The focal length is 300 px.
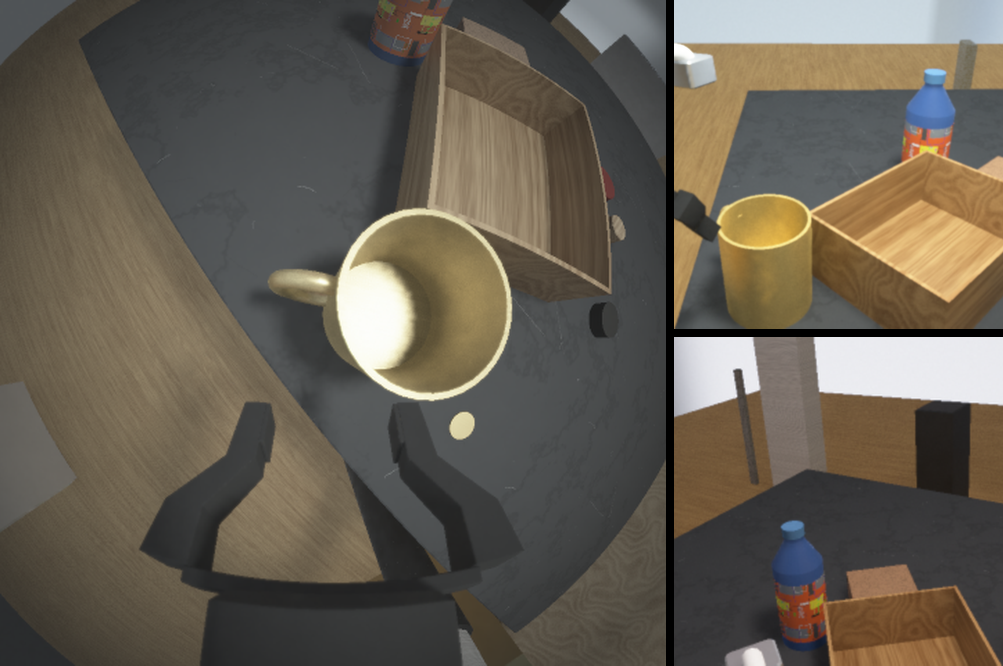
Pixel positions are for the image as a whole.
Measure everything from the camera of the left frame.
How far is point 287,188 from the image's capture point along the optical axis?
0.751 feet

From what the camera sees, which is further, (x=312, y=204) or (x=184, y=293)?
(x=184, y=293)

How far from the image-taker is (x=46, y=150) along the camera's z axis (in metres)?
0.91

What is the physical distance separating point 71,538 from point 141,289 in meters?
1.48

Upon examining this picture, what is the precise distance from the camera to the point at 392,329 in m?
0.23

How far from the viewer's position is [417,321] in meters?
0.23

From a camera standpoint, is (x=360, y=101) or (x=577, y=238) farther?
(x=360, y=101)

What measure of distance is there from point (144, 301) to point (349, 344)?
1.13 m

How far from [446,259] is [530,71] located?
253mm

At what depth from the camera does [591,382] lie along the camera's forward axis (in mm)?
261

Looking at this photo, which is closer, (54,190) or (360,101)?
(360,101)

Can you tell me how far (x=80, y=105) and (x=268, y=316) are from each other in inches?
79.90

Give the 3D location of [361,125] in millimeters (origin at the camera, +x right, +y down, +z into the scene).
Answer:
(27, -195, 235)

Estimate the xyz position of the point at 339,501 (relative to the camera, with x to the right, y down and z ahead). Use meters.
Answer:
(0.025, 0.662, 1.054)

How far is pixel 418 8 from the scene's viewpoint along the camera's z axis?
154mm

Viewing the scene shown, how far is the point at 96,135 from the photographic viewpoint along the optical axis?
944 millimetres

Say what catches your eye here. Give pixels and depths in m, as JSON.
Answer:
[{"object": "cylinder", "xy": [604, 320], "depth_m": 0.240}, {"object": "coin", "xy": [461, 424], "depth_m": 0.241}, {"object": "mug", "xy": [413, 304], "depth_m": 0.234}, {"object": "bin", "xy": [510, 167], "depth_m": 0.247}]

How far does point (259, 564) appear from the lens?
1020mm
